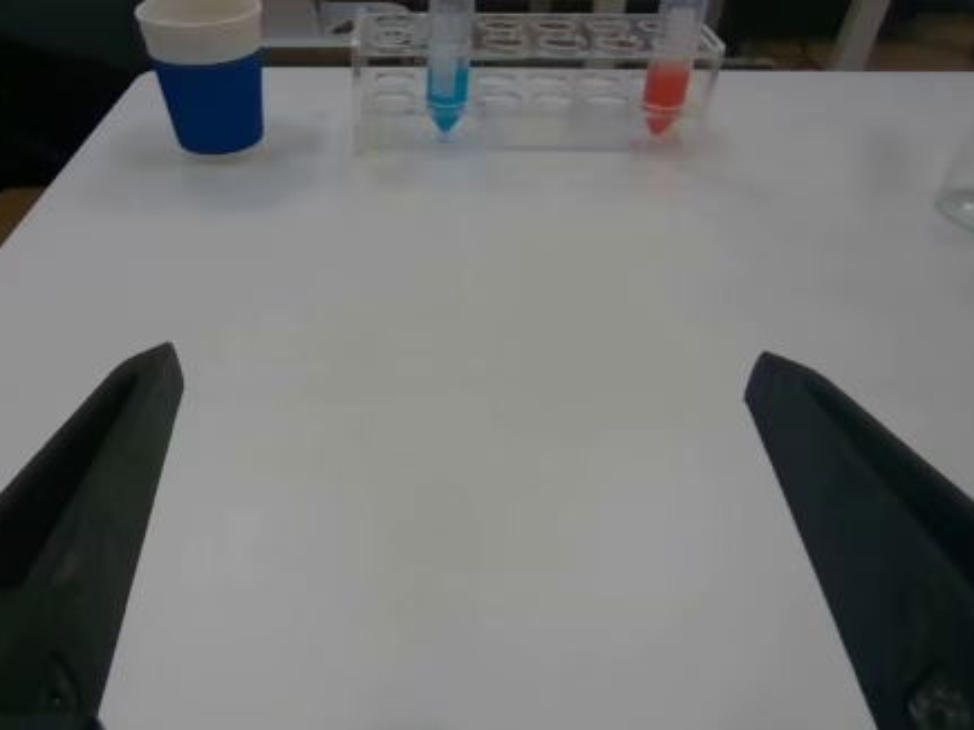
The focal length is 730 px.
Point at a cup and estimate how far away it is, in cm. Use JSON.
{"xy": [207, 57], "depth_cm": 44.0}
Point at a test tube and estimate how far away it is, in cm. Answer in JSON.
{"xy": [446, 54], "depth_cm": 46.0}
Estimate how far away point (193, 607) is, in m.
0.249
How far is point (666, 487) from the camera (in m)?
0.289
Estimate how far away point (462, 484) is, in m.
0.290
